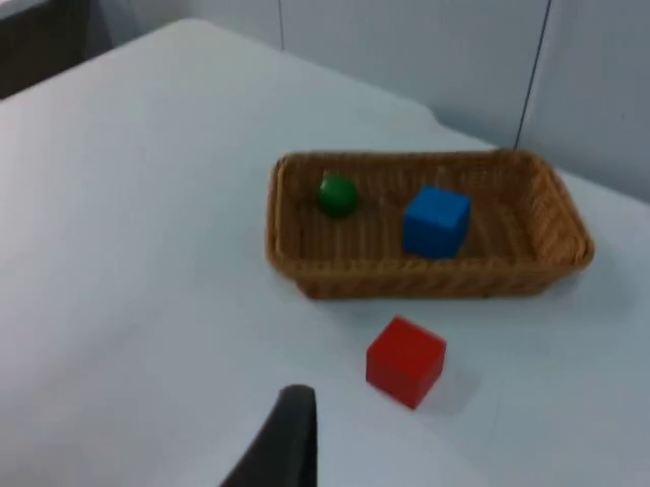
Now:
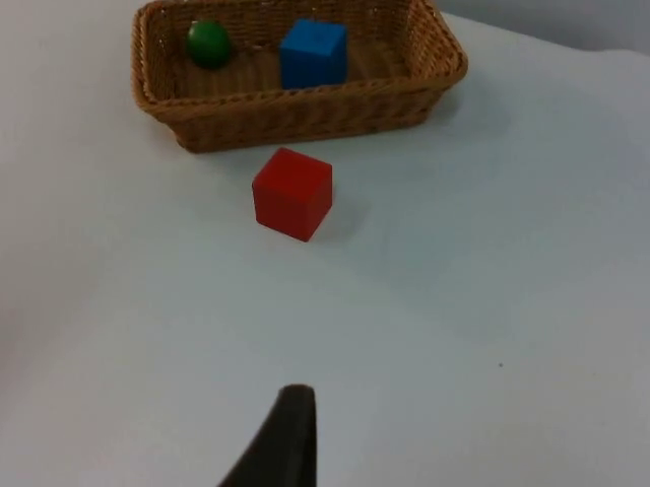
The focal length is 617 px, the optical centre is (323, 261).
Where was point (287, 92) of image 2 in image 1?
[409, 264]
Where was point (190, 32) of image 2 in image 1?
[322, 186]
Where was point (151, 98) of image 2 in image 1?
[281, 257]
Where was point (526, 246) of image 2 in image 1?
[643, 451]
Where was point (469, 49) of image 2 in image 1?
[592, 215]
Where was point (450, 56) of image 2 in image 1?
[575, 239]
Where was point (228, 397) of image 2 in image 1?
out of view
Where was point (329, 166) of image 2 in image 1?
[443, 343]
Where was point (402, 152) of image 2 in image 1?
[516, 323]
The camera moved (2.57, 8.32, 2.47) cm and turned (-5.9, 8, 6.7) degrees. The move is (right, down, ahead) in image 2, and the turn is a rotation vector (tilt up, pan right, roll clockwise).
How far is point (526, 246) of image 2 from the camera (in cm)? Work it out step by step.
Match in image 1: (643, 451)
Lens distortion: small
Corrected for the turn = (643, 451) rotated by (5.9, -8, -6.7) degrees = (549, 344)
Parallax in y = 344 - 246 = 98 px
Pixels from centre = 344 - 261 = 83 px
Depth = (focal length * move down - pixels from centre * move ahead) / parallax = (617 * 8.32 - 83 * 2.47) / 98 = (5133.44 - 205.01) / 98 = 4928.43 / 98 = 50.3 cm
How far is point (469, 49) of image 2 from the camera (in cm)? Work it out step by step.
Match in image 1: (592, 215)
Lens distortion: small
Corrected for the turn = (592, 215) rotated by (5.9, -8, -6.7) degrees = (488, 129)
Parallax in y = 129 - 49 = 80 px
Pixels from centre = 129 - 261 = -132 px
Depth = (focal length * move down - pixels from centre * move ahead) / parallax = (617 * 8.32 - (-132) * 2.47) / 80 = (5133.44 - (-326.04)) / 80 = 5459.48 / 80 = 68.2 cm
